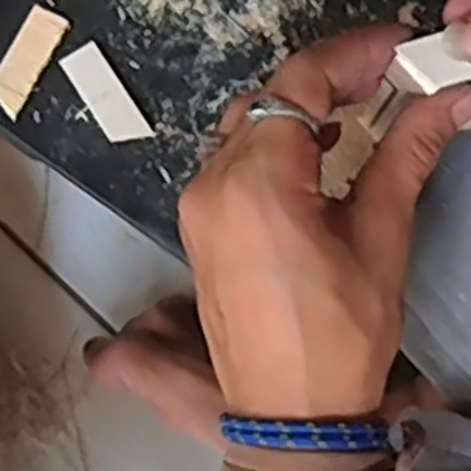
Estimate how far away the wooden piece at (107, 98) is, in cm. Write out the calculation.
Edge pixels: (75, 49), (135, 141)
Real size ≈ 5.1 cm
Size in pixels = √((135 - 75)² + (141 - 49)²) = 110 px
Focal length ≈ 890 px
Distance from the camera = focal length × real size / size in pixels = 890 × 5.1 / 110 = 41.3 cm
